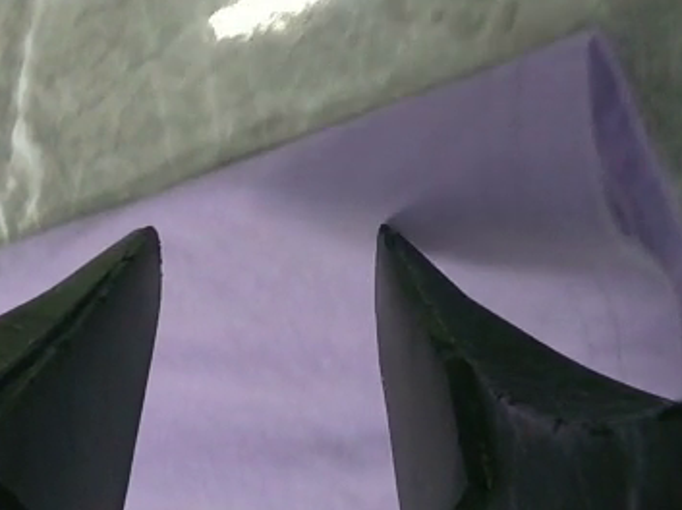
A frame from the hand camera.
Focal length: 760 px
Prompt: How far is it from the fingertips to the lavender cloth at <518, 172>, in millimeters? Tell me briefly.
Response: About 52 mm from the lavender cloth at <518, 172>.

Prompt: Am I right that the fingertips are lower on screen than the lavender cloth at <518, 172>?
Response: Yes.

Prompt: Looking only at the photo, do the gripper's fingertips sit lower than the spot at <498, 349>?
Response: No.

